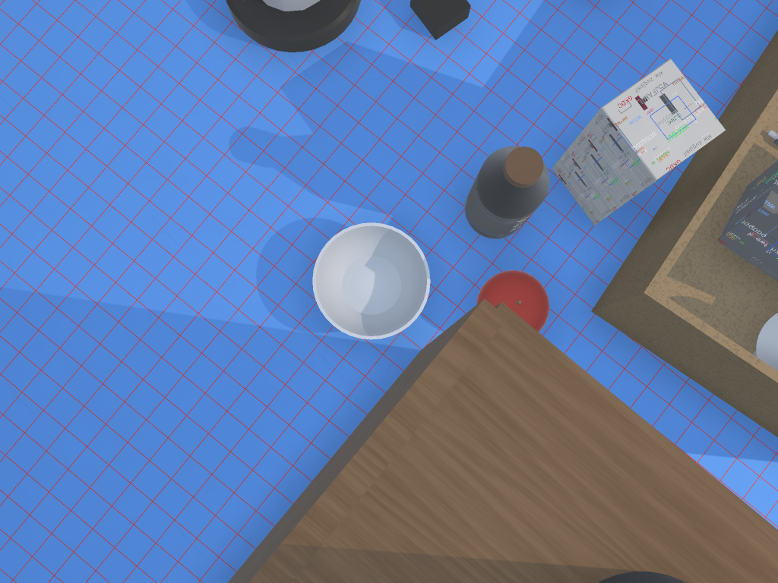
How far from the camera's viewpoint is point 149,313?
85.6 centimetres

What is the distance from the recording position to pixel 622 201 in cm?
76.8

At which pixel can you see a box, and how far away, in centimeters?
(636, 141), 68.2 centimeters

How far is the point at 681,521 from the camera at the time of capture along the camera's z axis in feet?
1.16

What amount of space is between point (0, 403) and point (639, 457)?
0.68m

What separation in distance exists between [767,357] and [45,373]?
0.66m

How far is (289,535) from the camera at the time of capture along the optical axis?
0.35 m

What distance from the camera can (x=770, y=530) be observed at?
353 millimetres

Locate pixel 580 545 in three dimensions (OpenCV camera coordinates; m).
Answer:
(0.075, 0.099, 0.351)

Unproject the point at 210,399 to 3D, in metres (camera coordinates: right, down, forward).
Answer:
(-0.168, 0.102, 0.848)

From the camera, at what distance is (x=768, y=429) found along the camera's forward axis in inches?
33.31

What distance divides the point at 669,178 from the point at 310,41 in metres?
0.37

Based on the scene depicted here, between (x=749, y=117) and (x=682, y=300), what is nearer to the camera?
(x=749, y=117)

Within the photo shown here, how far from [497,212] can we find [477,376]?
41.4 cm

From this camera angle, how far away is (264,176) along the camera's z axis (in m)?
0.87

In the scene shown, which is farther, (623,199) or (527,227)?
(527,227)

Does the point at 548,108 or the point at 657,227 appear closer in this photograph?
the point at 657,227

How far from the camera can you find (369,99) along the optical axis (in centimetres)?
88.2
